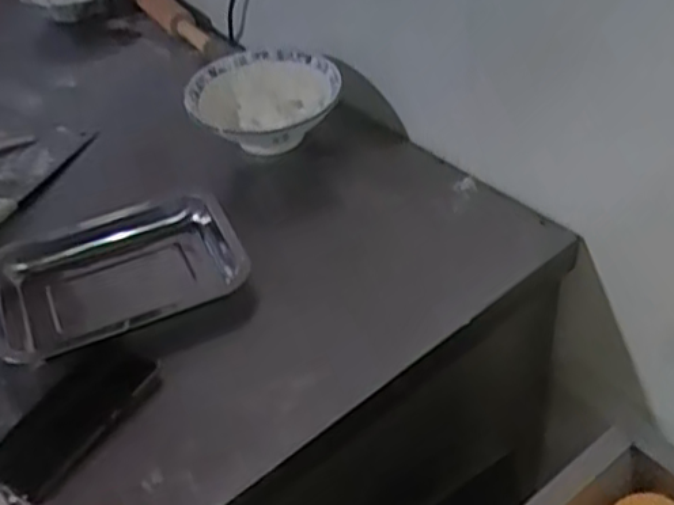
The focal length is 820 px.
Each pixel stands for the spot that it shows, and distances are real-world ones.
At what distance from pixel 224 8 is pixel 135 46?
0.485 feet

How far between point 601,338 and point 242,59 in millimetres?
558

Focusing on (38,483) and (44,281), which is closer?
(38,483)

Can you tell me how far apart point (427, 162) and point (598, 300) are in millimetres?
267

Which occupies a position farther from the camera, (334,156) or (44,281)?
(334,156)

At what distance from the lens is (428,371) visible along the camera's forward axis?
78.2 cm

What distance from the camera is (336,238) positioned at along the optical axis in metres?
0.89

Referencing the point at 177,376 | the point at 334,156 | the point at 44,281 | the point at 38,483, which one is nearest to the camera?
the point at 38,483

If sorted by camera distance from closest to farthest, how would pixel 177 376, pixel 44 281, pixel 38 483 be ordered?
pixel 38 483, pixel 177 376, pixel 44 281

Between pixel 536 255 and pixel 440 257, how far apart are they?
0.347 feet

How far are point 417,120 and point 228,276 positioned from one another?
37.7 centimetres

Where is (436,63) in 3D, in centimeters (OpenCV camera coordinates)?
(12.3, -23.4, 100.6)

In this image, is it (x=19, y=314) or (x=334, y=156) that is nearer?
(x=19, y=314)

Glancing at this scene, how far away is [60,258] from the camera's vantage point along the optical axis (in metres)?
0.87

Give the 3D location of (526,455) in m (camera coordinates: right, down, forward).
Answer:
(0.221, 0.237, 0.949)

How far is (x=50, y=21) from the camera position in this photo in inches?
46.34

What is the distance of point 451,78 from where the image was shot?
1004mm

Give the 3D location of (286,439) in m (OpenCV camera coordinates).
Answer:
(-0.043, 0.159, 0.696)

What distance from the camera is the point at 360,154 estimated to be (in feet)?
3.50

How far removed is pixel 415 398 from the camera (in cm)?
78.7

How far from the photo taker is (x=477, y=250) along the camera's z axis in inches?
35.58

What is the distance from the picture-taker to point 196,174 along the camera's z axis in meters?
1.01

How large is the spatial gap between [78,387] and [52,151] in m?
0.42
